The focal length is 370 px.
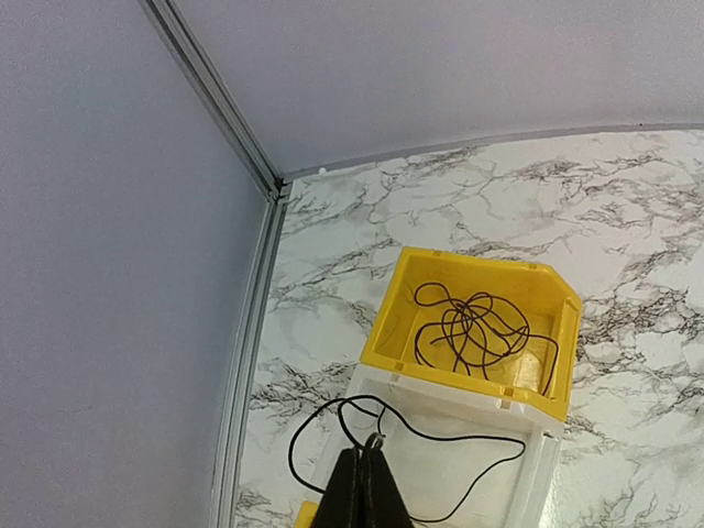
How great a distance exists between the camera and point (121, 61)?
0.32 m

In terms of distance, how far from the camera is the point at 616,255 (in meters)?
0.35

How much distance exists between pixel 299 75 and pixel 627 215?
46.8cm

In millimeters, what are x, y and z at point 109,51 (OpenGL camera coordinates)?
(-278, 245, -299)

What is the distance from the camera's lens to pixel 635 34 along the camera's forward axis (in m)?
0.34

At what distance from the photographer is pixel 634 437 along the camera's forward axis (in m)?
0.25

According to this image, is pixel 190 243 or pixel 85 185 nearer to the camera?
pixel 85 185

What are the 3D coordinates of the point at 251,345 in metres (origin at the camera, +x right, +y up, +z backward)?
(-0.138, -0.096, -0.459)

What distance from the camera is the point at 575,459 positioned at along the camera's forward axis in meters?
0.26

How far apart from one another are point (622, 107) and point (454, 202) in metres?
0.33

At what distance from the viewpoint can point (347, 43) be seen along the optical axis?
16.43 inches

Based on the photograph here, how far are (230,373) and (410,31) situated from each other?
500mm

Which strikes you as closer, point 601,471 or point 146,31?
point 601,471

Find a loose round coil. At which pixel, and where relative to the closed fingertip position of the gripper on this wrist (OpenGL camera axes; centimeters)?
[473,328], offset (11.5, -0.4, -26.7)

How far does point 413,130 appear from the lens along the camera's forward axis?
1.742ft

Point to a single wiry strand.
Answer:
(462,439)

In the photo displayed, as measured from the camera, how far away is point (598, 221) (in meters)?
0.38

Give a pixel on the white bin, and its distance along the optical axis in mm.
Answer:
(547, 462), 243 mm

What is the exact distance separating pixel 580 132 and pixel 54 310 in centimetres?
68.2
